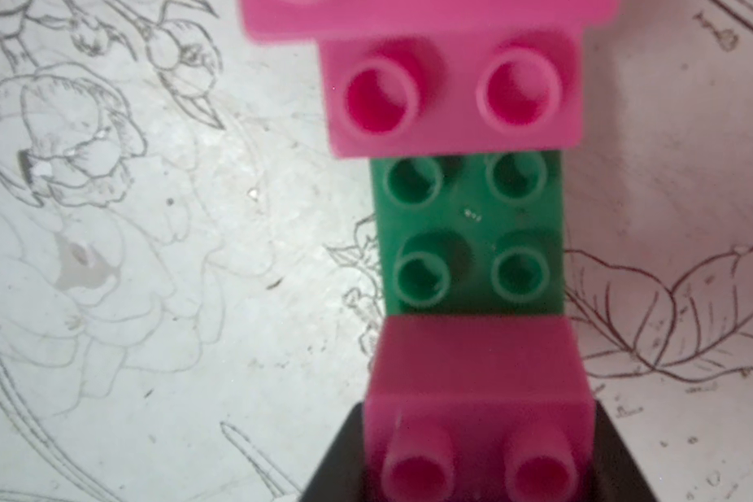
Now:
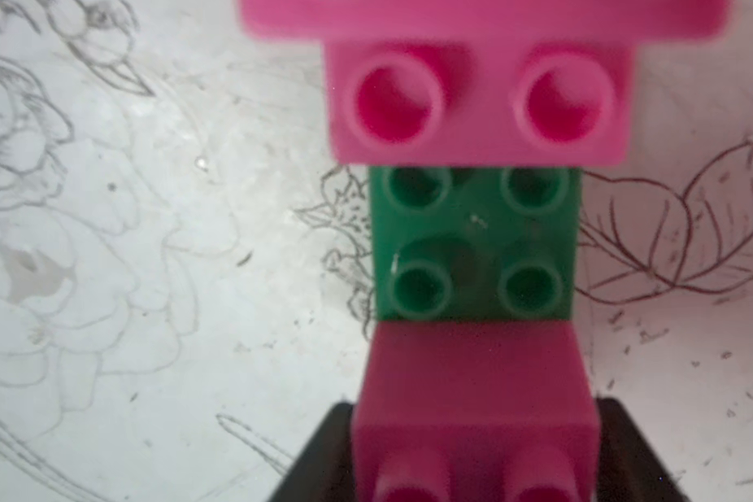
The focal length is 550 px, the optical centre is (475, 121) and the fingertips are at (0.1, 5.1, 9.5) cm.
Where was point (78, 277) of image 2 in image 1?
[122, 276]
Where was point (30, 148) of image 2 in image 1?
[106, 156]
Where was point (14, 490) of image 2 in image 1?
[19, 463]
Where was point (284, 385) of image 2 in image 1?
[287, 404]
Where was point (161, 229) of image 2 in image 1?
[205, 246]
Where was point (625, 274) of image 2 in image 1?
[611, 352]
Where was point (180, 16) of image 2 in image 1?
[259, 66]
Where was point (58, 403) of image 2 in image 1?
[78, 387]
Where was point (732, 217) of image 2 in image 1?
[712, 316]
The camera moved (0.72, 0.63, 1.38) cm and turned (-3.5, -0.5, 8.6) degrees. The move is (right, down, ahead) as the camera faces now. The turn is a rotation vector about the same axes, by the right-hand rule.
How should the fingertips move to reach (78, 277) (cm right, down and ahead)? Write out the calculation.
In image 1: (122, 276)
Lens distortion: small
Without the rotation = (122, 276) rotated by (3.5, 0.5, -8.6) degrees = (159, 289)
Parallax in x = 159 − 78 = 81 px
Pixels from centre = 159 − 475 = -316 px
Depth = (focal length × move right − pixels from centre × move ahead) ÷ parallax = (550 × 0.72 − (-316) × 1.38) ÷ 81 = (396 − (-436.08)) ÷ 81 = 832.08 ÷ 81 = 10.3 cm
Right of the camera ≈ -7.4 cm
Down from the camera ≈ 2.7 cm
Offset = (right, down, depth) − fingertips = (-7.4, 2.7, 10.3) − (0.1, 5.1, 9.5) = (-7.5, -2.4, 0.8) cm
Between the fingers? no
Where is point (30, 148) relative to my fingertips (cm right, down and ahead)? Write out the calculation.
In image 1: (106, 156)
Lens distortion: small
Without the rotation = (106, 156) rotated by (3.5, 0.5, -8.6) degrees = (121, 176)
Parallax in x = 121 − 30 = 91 px
Pixels from centre = 121 − 475 = -354 px
Depth = (focal length × move right − pixels from centre × move ahead) ÷ parallax = (550 × 0.72 − (-354) × 1.38) ÷ 91 = (396 − (-488.52)) ÷ 91 = 884.52 ÷ 91 = 9.7 cm
Right of the camera = (x − centre x) × depth ÷ focal length = (30 − 475) × 9.7 ÷ 550 = -7.8 cm
Down from the camera = (y − centre y) × depth ÷ focal length = (148 − 121) × 9.7 ÷ 550 = 0.5 cm
Offset = (right, down, depth) − fingertips = (-7.8, 0.5, 9.7) − (0.1, 5.1, 9.5) = (-7.9, -4.6, 0.2) cm
Between the fingers? no
